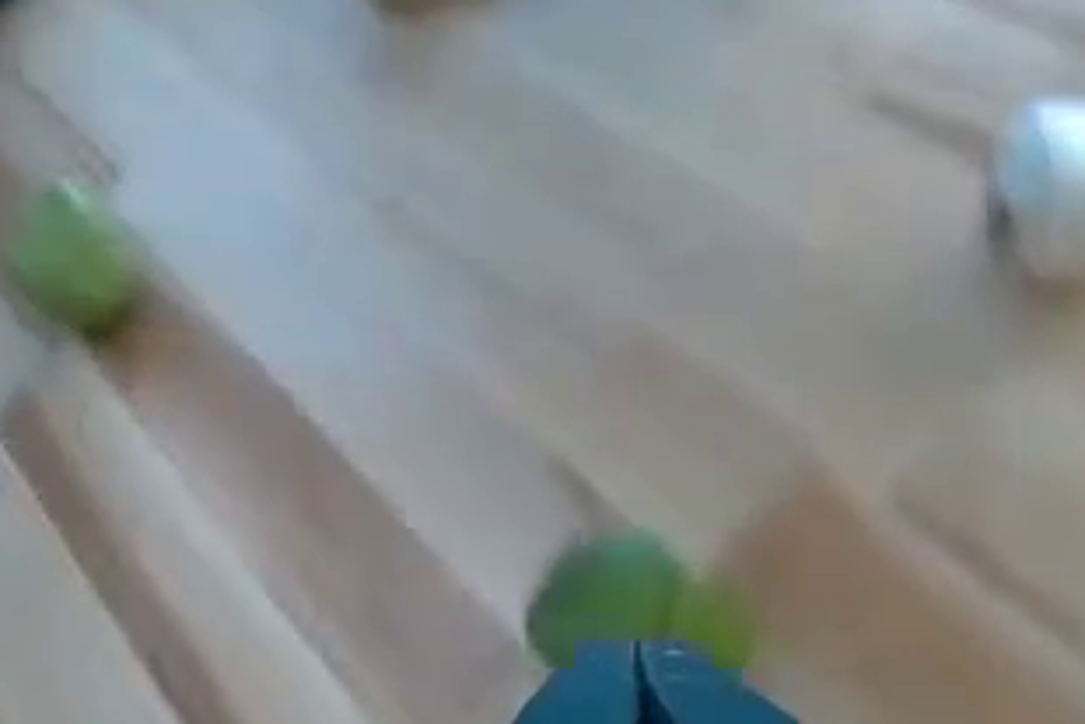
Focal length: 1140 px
Q: Identify the direction, left or right, in which the green fruit at (78, 264) must move to be horizontally centred in the picture.
A: right
Q: For grasp planning: is the width of the green fruit at (78, 264) less than 36 millimetres? Return a boolean.
A: false
